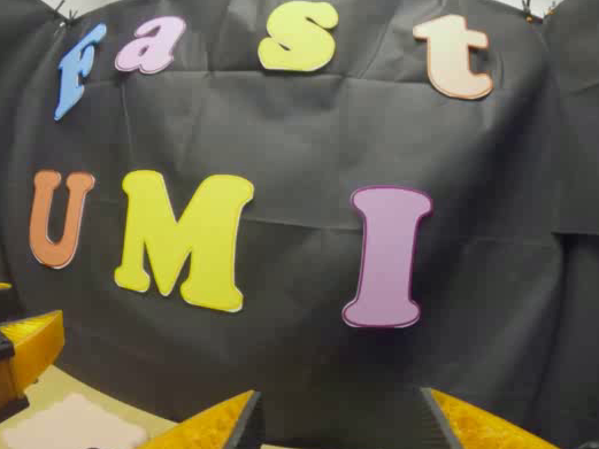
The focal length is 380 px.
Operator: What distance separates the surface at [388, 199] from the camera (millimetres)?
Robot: About 758 mm.
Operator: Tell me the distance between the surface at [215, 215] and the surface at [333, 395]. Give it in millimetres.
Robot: About 515 mm.
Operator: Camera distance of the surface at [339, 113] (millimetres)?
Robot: About 800 mm.
